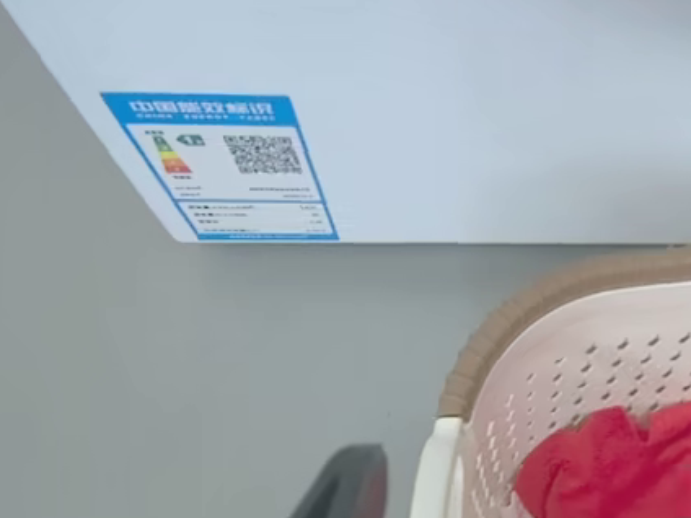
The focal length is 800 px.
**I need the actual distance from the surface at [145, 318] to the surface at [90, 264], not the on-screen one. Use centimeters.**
~5 centimetres

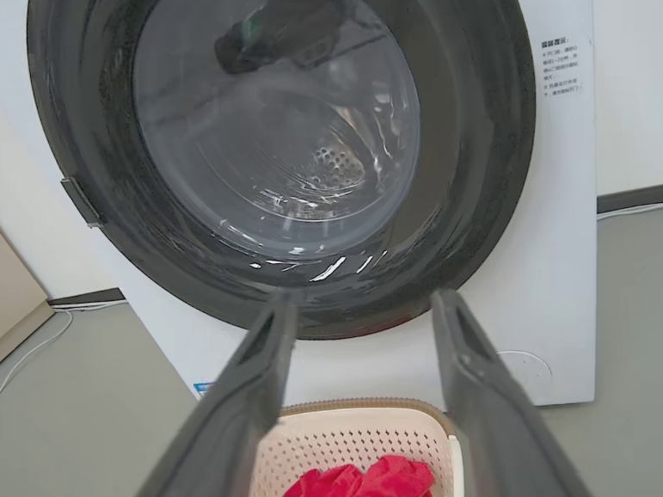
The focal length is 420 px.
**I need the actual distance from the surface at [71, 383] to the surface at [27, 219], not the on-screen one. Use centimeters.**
~65 centimetres

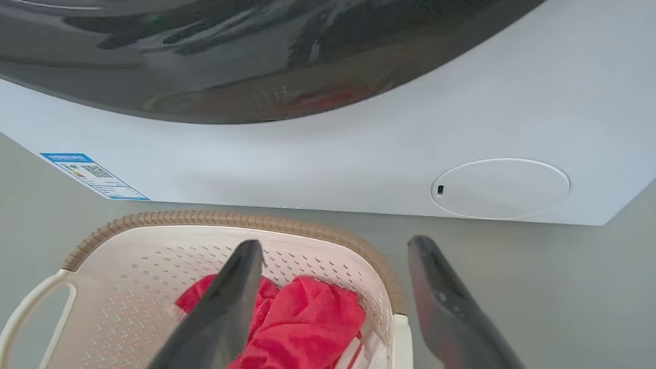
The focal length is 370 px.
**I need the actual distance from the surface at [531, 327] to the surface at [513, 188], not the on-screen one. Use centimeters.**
~13 centimetres

